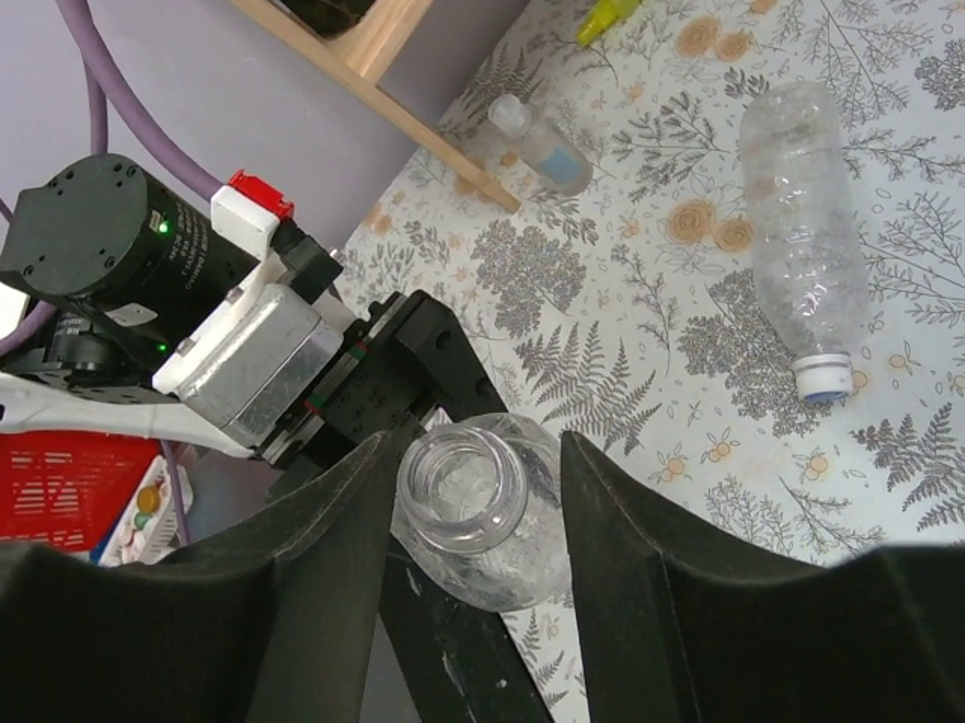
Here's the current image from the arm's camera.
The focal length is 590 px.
Would shifting the whitish cap at pixel column 825, row 377 a little to the left in the picture bring it closer to the small blue-labelled bottle at pixel column 540, row 146 there?

yes

If the image were flipped top to bottom before planning, on which side, right or left, would the red basket at pixel column 61, row 490 appear?

left

From which side should air be blown at the red basket at pixel column 61, row 490 to move it away from the photo's middle, left or right?

right

Suppose the image is a map with north at the bottom. Is the small blue-labelled bottle at pixel column 540, row 146 north of the whitish cap at pixel column 825, row 377?

no

If this picture were projected onto a translucent screen, which side would the whitish cap at pixel column 825, row 377 be on for someone watching from behind it: right or left?

left

